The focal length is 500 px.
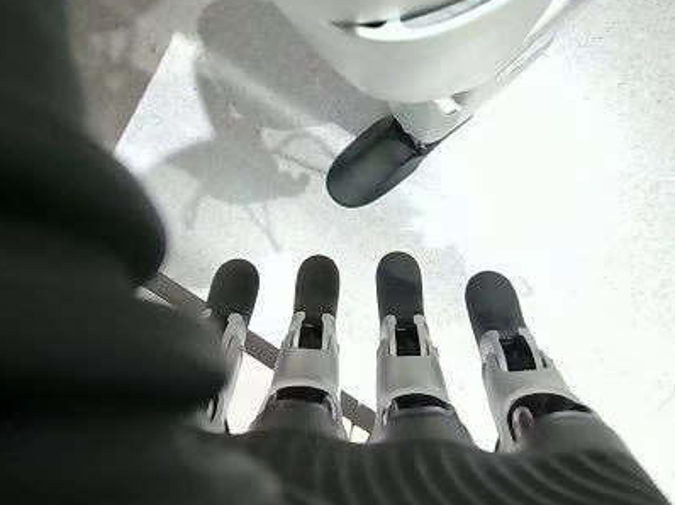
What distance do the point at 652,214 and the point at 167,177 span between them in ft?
1.717

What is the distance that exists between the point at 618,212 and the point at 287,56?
0.383m

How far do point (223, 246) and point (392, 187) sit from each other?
8.07 inches

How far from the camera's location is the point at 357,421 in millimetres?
549

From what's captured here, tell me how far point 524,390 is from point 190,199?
0.533 metres

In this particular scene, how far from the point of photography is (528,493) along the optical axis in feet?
0.214

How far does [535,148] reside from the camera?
0.540 metres

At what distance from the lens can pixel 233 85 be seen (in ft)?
1.830

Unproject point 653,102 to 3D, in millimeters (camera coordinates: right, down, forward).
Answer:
(314, -149, 527)

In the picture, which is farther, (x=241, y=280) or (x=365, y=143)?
(x=365, y=143)

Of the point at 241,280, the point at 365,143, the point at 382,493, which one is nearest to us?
the point at 382,493

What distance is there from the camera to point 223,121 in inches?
22.19

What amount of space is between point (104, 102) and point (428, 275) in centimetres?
41.2

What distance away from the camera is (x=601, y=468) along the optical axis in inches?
2.81

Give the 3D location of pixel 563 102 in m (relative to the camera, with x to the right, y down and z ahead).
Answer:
(0.229, -0.152, 0.533)

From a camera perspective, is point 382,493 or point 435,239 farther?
point 435,239

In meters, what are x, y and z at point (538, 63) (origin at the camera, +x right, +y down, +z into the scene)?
(0.202, -0.190, 0.530)

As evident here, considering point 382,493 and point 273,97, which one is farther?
point 273,97

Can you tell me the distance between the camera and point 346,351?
58.4 cm

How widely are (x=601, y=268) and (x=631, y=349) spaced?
0.321 ft

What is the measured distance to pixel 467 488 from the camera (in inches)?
2.58

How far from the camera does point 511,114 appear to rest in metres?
0.538

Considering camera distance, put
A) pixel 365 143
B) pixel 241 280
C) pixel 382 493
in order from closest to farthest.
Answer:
pixel 382 493 → pixel 241 280 → pixel 365 143
